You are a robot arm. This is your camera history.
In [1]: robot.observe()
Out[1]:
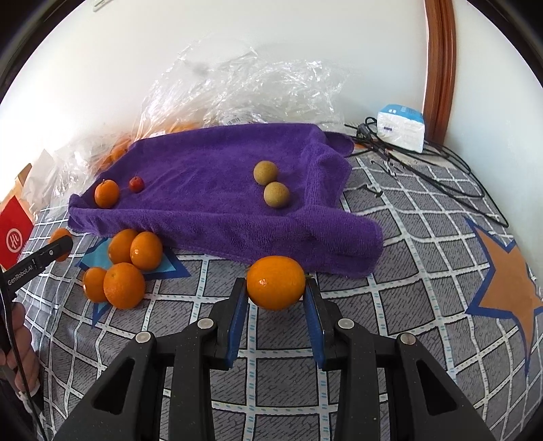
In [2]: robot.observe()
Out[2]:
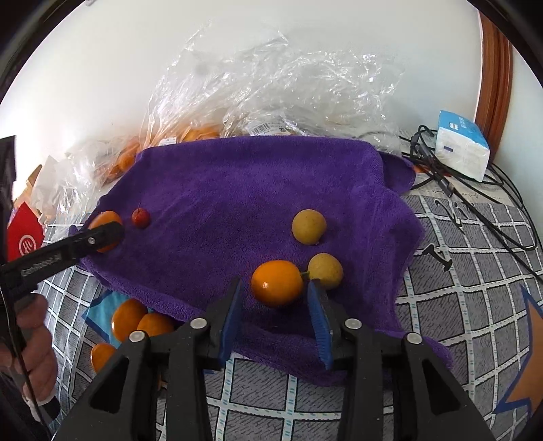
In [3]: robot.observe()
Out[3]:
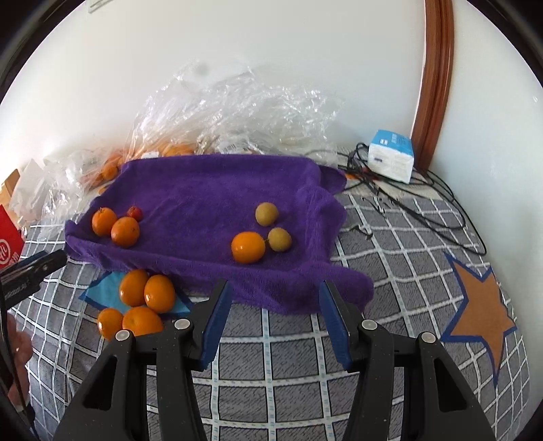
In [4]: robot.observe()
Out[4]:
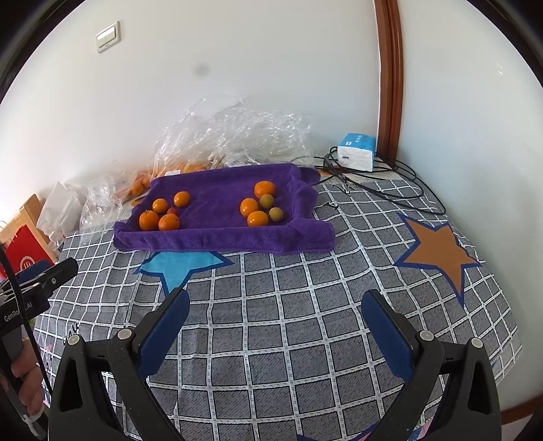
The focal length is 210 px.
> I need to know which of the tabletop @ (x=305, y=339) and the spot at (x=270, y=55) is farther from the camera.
the spot at (x=270, y=55)
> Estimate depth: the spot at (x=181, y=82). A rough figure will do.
41 cm
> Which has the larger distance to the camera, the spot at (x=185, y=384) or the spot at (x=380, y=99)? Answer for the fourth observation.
the spot at (x=380, y=99)
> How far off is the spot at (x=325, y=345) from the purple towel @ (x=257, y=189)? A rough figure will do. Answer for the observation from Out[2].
18 cm
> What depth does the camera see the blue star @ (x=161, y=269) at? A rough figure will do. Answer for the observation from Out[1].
16 cm
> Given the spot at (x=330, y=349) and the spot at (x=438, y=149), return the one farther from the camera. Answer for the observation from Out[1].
the spot at (x=438, y=149)
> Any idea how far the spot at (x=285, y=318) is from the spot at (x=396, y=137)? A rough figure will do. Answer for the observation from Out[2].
28 cm
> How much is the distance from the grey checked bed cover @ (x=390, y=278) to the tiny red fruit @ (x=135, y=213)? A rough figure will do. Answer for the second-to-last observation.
32 cm
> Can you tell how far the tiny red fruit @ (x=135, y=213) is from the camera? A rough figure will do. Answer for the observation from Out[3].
24 cm
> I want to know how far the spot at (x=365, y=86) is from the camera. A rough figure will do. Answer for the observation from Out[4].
47 cm
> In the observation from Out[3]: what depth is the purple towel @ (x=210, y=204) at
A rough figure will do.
27 cm
